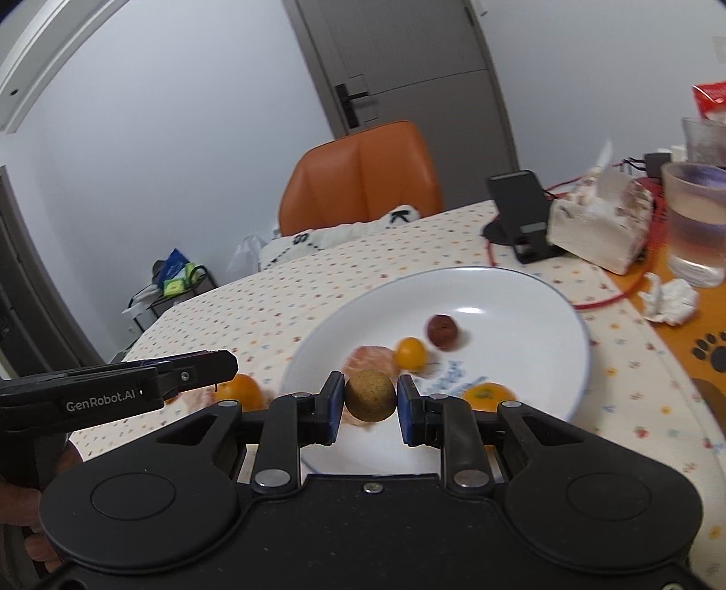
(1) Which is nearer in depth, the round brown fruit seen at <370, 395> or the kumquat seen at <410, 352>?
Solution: The round brown fruit
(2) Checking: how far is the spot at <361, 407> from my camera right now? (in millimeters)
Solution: 122mm
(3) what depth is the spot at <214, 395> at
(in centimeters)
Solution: 28.2cm
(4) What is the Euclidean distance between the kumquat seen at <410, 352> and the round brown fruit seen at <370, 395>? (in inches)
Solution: 4.7in
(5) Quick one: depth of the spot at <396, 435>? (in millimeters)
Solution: 204mm
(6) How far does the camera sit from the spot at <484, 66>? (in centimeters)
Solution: 132.6cm
